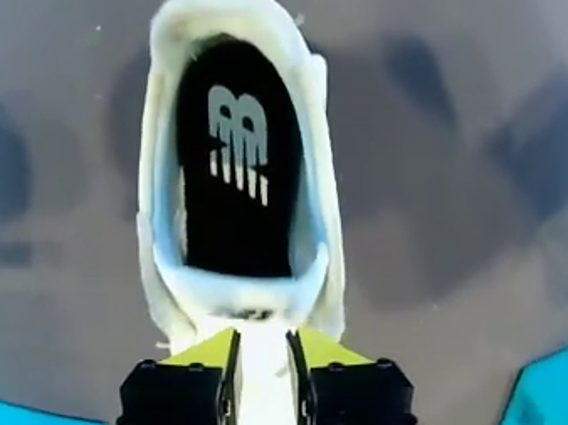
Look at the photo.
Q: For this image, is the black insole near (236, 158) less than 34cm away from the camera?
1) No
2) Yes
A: 2
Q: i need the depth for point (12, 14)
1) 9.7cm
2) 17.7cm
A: 2
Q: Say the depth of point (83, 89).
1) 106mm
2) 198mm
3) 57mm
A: 2
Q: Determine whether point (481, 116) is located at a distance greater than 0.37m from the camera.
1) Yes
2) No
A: 2
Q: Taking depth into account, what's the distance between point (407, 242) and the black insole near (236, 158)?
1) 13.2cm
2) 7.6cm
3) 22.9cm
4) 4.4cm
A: 1
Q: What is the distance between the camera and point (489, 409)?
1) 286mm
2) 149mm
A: 1
